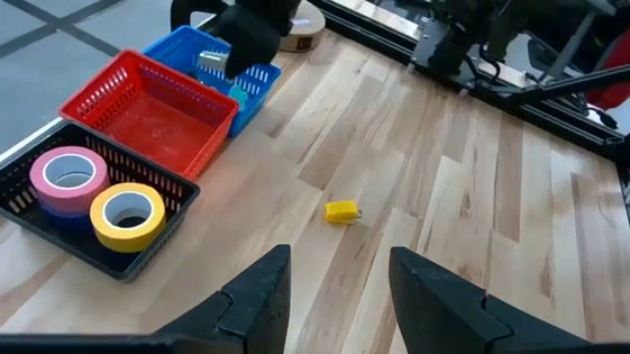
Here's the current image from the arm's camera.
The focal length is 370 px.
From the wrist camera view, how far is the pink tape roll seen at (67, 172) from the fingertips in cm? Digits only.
33.8
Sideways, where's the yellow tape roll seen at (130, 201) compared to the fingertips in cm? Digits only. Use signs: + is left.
17.6
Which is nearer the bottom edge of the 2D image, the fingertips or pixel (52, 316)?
pixel (52, 316)
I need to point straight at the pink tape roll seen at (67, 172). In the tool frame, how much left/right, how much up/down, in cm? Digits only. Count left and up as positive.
[24.0, -3.2]
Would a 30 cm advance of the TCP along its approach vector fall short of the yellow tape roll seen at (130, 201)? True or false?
false
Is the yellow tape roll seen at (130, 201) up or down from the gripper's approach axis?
down
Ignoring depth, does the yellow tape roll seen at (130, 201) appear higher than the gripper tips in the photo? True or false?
true
